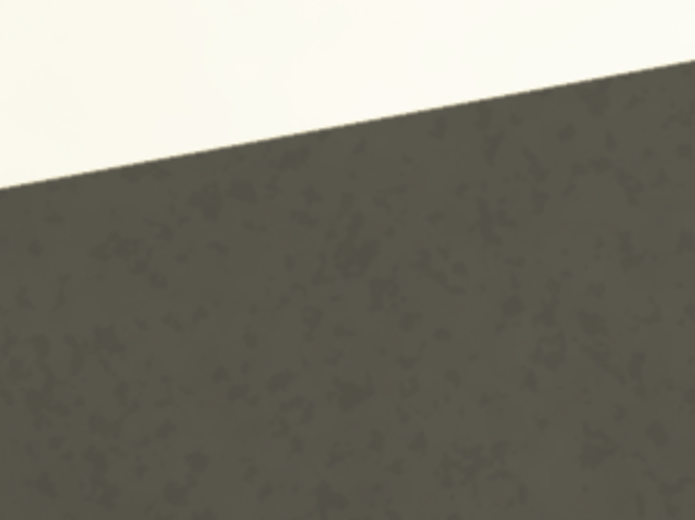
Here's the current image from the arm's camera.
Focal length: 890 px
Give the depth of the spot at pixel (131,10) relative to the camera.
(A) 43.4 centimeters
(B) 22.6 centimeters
(B) 22.6 centimeters
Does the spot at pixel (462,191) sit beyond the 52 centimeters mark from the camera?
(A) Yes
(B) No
(B) No
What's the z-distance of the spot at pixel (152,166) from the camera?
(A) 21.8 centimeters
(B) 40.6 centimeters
(A) 21.8 centimeters
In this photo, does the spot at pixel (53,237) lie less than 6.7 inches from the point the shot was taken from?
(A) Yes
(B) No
(B) No
